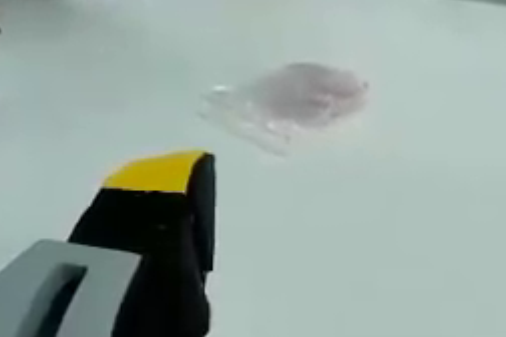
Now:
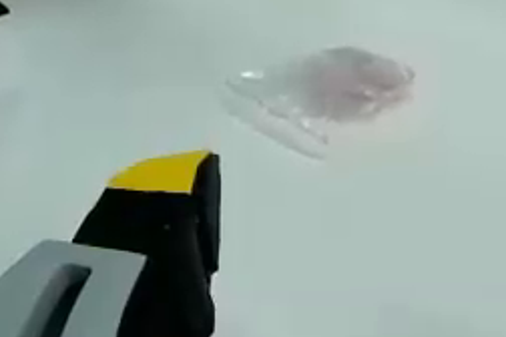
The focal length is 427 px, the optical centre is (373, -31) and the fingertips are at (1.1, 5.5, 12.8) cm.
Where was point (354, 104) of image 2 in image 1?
[314, 110]
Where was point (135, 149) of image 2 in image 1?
[124, 155]
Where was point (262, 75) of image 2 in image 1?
[232, 88]
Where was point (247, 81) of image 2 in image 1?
[220, 93]
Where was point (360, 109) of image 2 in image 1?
[319, 114]
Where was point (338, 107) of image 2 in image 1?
[300, 113]
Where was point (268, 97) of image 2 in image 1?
[237, 105]
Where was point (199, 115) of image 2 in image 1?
[177, 124]
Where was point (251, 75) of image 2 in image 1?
[223, 88]
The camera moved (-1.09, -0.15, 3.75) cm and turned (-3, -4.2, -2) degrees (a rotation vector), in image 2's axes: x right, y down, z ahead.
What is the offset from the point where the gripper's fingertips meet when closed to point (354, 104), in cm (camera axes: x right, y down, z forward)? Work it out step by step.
Match in image 1: (314, 110)
Lens distortion: too large to triangulate
Depth ≈ 27.6 cm
Right of the camera ≈ -1.3 cm
Down from the camera ≈ 9.1 cm
From the fingertips = (right, down, depth) - fingertips = (-1.3, 9.1, 27.6) - (1.1, 5.5, 12.8) = (-2.4, 3.6, 14.8) cm
Would the fingertips close on that exact spot? no
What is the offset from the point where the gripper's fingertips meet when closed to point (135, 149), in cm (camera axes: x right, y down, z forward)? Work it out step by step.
Match in image 1: (124, 155)
Lens distortion: too large to triangulate
Depth ≈ 18.9 cm
Right of the camera ≈ -12.8 cm
Down from the camera ≈ 9.7 cm
From the fingertips = (right, down, depth) - fingertips = (-12.8, 9.7, 18.9) - (1.1, 5.5, 12.8) = (-13.9, 4.2, 6.1) cm
Would the fingertips close on that exact spot? no
